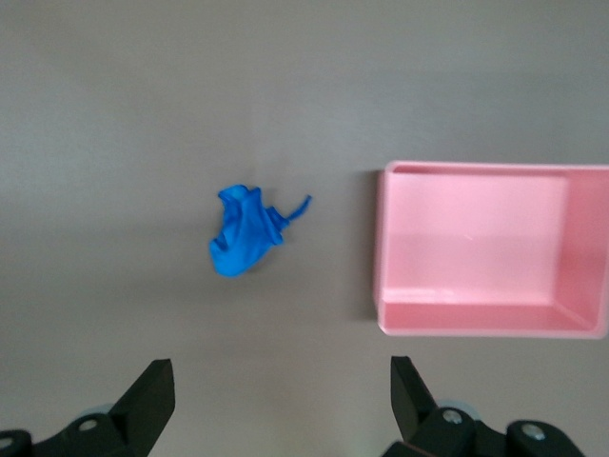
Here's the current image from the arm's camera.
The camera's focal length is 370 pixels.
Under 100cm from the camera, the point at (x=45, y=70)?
Yes
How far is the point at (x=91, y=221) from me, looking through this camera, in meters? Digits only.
0.597
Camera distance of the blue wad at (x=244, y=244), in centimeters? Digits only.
56.7
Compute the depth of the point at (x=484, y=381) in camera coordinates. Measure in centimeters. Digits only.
63.7
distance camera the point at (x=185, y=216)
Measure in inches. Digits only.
23.5
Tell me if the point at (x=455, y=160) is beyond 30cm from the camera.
Yes
